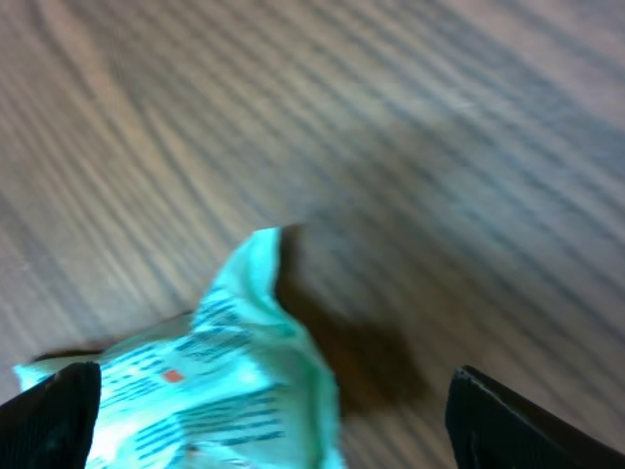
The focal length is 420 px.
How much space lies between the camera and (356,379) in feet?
0.479

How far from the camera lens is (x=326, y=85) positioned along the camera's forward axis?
0.463ft

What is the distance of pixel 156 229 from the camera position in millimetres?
154

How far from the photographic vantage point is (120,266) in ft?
0.517

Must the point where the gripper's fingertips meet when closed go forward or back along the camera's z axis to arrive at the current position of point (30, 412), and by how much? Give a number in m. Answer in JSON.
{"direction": "back", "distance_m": 0.028}

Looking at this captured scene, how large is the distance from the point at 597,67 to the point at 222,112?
0.379 feet

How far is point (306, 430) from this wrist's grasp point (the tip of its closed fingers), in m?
0.034

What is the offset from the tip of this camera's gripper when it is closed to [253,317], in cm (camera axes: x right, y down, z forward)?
(-0.9, -0.9, 3.3)

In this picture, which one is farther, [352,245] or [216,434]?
[352,245]

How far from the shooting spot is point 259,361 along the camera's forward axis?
0.402 ft

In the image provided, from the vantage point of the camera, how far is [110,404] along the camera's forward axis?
0.130 m

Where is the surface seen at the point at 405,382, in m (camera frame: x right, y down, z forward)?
(0.030, 0.049, 0.144)

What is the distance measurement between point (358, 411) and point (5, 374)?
15.0cm

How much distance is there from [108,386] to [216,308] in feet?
0.147

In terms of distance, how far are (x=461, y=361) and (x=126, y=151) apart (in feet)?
0.456

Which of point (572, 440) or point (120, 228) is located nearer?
point (572, 440)

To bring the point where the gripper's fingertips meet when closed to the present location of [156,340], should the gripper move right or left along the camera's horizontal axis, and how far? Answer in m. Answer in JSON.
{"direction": "left", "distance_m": 0.041}

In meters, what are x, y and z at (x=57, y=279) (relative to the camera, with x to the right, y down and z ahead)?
(-0.104, 0.018, 0.162)

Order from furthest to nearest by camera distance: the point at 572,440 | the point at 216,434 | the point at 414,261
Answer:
the point at 414,261, the point at 216,434, the point at 572,440

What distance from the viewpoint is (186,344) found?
127mm

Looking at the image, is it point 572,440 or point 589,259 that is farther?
point 589,259

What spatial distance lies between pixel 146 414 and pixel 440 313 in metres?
0.099

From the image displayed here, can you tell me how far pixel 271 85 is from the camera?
5.67 inches

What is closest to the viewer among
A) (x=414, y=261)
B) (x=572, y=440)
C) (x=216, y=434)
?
(x=572, y=440)

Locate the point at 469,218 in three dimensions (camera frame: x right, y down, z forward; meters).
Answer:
(0.049, -0.005, 0.137)

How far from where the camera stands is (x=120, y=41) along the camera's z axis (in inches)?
5.96

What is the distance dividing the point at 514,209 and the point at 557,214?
0.012m
